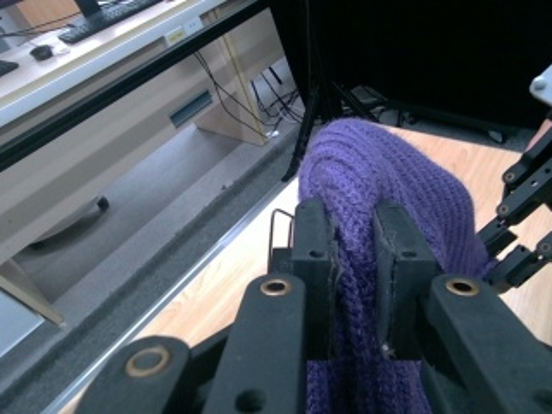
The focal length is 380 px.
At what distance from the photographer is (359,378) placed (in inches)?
3.50

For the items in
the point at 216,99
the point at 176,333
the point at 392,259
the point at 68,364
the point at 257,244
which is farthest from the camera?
the point at 216,99

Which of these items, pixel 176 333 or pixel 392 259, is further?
pixel 176 333

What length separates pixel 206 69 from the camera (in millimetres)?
1580

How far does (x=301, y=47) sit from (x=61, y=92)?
0.97 metres

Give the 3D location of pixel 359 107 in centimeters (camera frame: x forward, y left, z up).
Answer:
(160.8, -36.7, 43.3)

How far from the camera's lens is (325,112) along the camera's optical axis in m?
1.64

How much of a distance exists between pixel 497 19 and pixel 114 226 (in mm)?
1729

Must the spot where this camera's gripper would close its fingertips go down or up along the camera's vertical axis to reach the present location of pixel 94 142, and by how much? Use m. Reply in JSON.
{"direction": "up", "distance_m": 0.232}

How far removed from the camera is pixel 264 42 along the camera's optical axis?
5.876 ft

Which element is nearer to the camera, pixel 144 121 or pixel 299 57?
pixel 144 121

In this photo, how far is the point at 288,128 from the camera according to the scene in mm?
1942

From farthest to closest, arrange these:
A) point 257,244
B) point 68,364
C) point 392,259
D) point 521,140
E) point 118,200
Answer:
point 118,200
point 521,140
point 68,364
point 257,244
point 392,259

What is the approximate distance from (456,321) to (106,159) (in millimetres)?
1496

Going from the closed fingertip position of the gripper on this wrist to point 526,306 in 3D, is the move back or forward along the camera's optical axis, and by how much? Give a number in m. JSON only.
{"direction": "forward", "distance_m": 0.297}

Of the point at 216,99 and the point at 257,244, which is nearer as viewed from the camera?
the point at 257,244

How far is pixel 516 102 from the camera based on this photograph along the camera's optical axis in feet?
4.25

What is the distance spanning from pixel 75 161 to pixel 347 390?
4.694 ft

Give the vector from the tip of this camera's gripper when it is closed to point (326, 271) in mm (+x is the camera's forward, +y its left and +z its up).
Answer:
(-35, 9, -6)

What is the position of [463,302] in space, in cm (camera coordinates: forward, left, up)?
(6.3, -3.3, -1.7)

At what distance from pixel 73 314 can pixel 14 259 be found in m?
0.58

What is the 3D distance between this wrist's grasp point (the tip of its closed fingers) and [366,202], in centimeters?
1.6

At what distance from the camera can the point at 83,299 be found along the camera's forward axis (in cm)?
149.8

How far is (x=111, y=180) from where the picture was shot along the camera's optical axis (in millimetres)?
1438

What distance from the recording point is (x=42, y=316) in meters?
1.38

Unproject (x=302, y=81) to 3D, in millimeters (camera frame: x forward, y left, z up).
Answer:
(1852, -137, 621)

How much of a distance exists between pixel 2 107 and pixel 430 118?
1551mm
